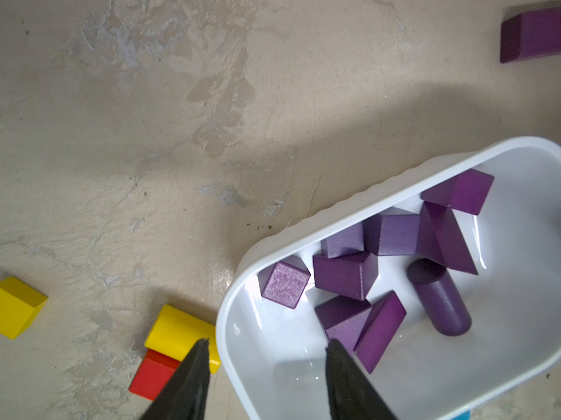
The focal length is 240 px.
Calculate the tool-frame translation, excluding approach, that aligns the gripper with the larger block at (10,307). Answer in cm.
left by 18.4, down by 4.8
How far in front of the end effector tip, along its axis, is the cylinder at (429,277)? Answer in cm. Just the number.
9.1
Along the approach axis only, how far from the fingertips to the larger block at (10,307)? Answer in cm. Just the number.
6.4
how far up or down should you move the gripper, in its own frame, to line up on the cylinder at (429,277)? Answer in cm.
down by 4.6
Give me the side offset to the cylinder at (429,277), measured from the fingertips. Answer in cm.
right by 13.0
